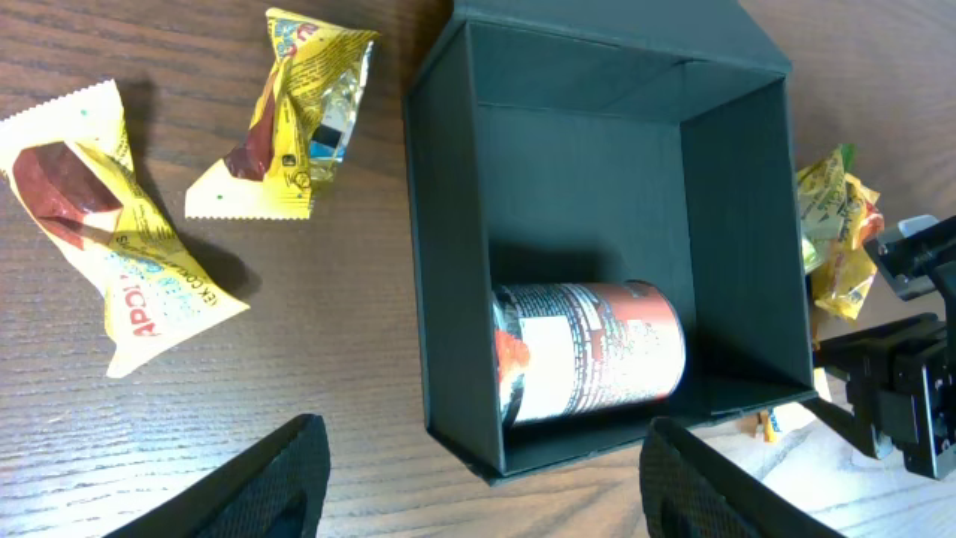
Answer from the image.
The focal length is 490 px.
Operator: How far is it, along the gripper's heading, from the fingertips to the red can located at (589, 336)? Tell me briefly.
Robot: 4.3 in along the approach axis.
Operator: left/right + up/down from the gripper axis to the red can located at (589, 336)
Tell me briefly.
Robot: Shift 1.9 in right and 1.9 in down.
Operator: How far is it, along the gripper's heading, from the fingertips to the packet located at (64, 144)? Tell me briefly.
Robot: 4.2 in along the approach axis.
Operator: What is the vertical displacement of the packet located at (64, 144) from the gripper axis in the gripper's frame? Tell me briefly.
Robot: I'd say 1.4 in up.
